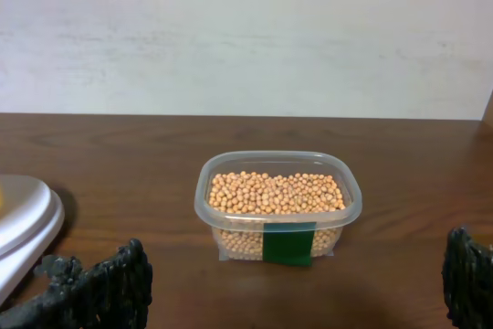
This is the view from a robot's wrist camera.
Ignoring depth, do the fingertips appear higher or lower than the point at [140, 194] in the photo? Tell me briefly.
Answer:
In the photo, the fingertips appear lower than the point at [140, 194].
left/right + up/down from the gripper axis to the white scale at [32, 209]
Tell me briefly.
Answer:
It's 25.4 centimeters to the left and 9.1 centimeters down.
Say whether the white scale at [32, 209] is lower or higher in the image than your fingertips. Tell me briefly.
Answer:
In the image, the white scale at [32, 209] appears higher than the fingertips.
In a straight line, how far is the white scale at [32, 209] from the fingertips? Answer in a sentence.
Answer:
The gap between the jaw tips and the white scale at [32, 209] is about 31.9 centimeters.
